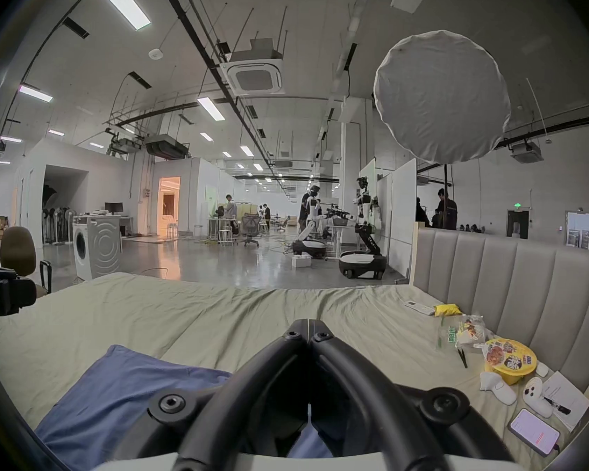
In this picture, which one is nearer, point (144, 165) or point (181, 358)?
point (181, 358)

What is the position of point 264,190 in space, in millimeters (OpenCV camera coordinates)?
(-1157, -1750, 7530)

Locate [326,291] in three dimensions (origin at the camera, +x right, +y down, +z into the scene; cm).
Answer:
(16.4, 29.1, 99.9)

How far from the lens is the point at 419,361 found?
1.316 feet

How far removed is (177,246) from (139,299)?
202.95 inches

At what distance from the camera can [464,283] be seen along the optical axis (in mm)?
608

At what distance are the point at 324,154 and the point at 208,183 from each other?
4639mm

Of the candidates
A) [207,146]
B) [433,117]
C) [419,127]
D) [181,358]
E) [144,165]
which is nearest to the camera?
[181,358]

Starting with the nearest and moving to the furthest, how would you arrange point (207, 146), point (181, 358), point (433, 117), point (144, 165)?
point (181, 358) → point (433, 117) → point (144, 165) → point (207, 146)

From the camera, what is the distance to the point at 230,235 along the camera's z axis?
5.71 m

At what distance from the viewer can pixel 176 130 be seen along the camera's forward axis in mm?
5918

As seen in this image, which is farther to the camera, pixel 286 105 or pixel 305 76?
pixel 286 105

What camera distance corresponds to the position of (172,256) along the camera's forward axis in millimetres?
3971

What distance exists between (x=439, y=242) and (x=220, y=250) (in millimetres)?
4806

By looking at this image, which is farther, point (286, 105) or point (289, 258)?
point (286, 105)

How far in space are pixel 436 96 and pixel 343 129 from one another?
5931 mm

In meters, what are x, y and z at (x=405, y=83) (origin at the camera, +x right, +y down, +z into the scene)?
(0.586, -0.838, 0.757)

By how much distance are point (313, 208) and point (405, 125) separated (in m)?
3.12

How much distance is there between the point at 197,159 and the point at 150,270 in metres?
5.28

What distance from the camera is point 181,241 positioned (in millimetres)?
5920

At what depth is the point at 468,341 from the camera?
0.39 m

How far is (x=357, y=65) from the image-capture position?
11.224 feet

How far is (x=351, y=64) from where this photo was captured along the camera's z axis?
3.40m
